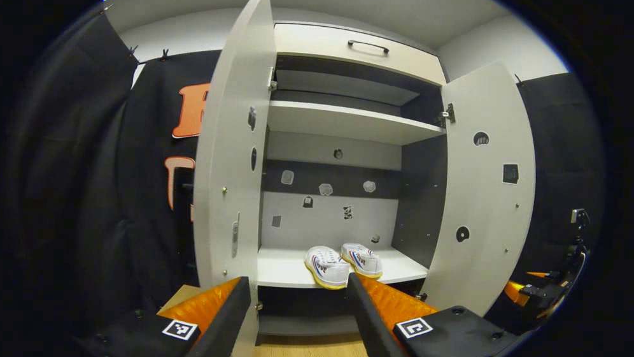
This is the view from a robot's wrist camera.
Operator: What's the as-the-crow-flies distance from the spot at pixel [370, 125] to the dark handle located at [368, 46] in centimetres? Tell me briefly.
Robot: Roughly 27.5cm in a straight line.
Operator: Work out how far the dark handle located at [368, 46] is from the camera's viewpoint. Report lengths in centimetres. Tell me briefly.
Robot: Looks like 45.9cm.
Operator: the camera and the spot at pixel [295, 218] more than 140cm apart? True or false?
Robot: false
Operator: How far away from the viewer does the spot at pixel [472, 203] sit in centimetres? Tell me briefly.
Robot: Estimated at 36.4cm.
Operator: Which of the spot at pixel [381, 176] or the spot at pixel [367, 329] is the shorter distance from the camera? Tell me briefly.
Robot: The spot at pixel [367, 329] is closer to the camera.
Operator: Tell me the distance from the viewpoint to the spot at pixel [437, 183]. Report lengths in centimetres. Tell me briefly.
Robot: Roughly 52.9cm.
